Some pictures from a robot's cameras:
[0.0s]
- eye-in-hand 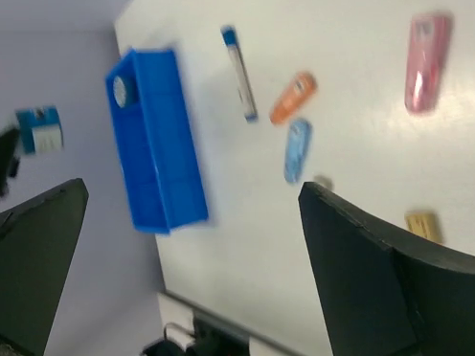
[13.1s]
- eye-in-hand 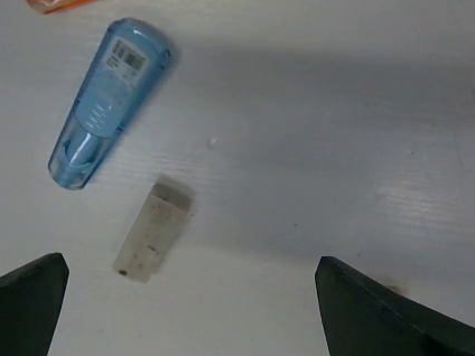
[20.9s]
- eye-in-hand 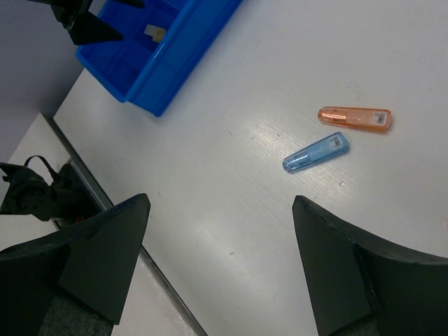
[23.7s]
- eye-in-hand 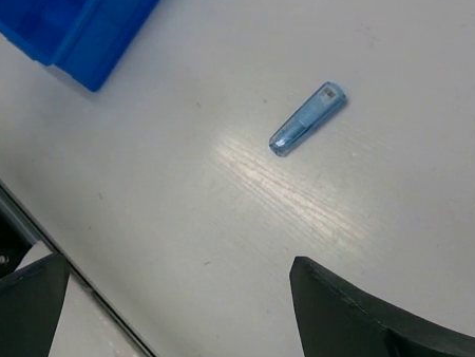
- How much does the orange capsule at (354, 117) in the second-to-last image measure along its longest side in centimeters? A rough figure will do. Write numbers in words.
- Nine centimetres
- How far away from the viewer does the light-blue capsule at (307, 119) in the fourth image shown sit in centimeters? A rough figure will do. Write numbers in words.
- Forty centimetres
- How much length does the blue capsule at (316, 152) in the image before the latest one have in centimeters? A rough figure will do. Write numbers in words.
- Nine centimetres
